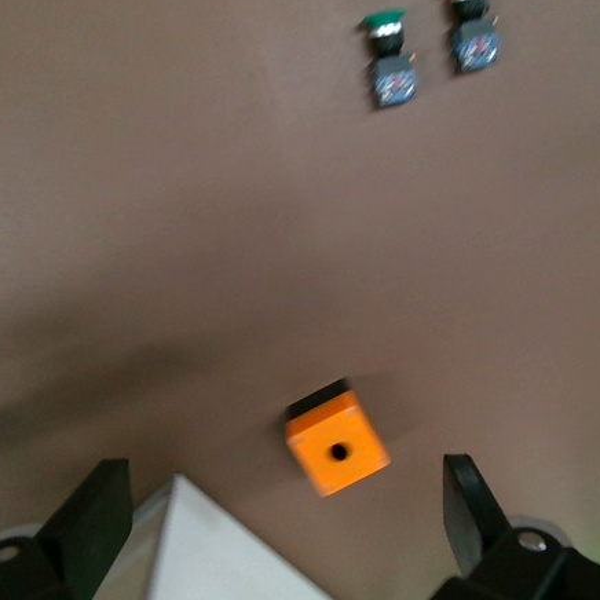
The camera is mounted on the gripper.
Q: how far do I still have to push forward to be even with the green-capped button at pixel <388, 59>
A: Only counting the approach direction, the green-capped button at pixel <388, 59> is forward of the fingertip plane by 33.4 centimeters.
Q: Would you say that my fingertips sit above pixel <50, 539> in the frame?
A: Yes.
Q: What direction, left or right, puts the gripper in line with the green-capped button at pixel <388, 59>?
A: To grasp the green-capped button at pixel <388, 59>, the jaws have to slide right.
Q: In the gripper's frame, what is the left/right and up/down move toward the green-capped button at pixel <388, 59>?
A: The sideways and vertical offset from the gripper's axis to the green-capped button at pixel <388, 59> is 7.3 centimeters to the right and 21.1 centimeters up.
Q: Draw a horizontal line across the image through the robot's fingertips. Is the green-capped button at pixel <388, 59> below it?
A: No.
